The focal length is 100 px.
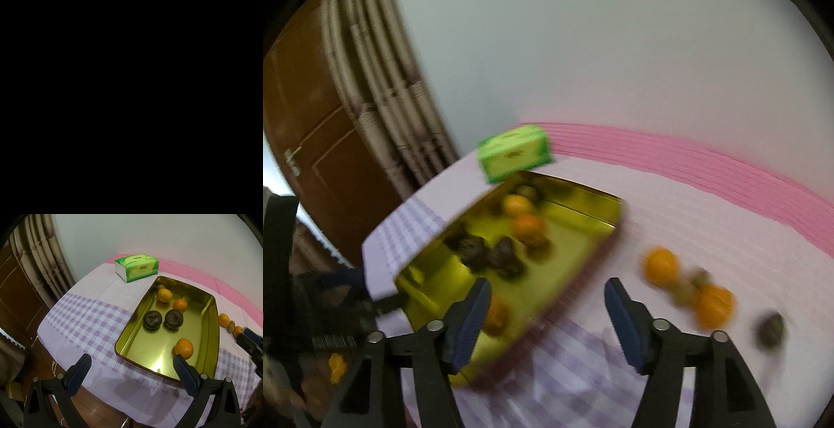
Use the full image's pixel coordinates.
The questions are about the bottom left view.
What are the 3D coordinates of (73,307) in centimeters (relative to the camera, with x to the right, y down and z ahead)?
(-18.2, -5.4, 27.4)

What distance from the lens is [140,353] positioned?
0.625 feet

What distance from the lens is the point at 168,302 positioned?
255mm

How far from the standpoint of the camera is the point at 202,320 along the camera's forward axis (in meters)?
0.22

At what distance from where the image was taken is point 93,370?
0.574 ft

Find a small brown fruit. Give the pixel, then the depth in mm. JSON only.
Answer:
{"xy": [160, 286], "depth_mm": 262}

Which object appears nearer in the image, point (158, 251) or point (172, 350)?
point (172, 350)

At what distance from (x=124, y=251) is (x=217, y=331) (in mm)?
602

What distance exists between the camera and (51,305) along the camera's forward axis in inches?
31.91

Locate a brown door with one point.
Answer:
(14, 293)

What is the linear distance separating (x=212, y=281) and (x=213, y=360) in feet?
1.29

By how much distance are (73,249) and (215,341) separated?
41.03 inches

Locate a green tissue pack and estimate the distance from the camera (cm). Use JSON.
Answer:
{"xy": [136, 267], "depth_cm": 28.3}

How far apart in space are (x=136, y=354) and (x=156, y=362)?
0.04 m

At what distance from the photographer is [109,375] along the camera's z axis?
0.17m

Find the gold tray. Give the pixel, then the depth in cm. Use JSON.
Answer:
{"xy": [213, 319], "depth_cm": 18.3}

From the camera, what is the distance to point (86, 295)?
30.0 cm

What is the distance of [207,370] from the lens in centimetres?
13.8

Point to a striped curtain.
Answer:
(43, 263)

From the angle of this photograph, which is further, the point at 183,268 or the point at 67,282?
the point at 67,282

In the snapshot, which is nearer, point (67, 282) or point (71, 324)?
point (71, 324)

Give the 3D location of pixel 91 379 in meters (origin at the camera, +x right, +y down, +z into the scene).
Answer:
(-0.078, 0.105, 0.166)
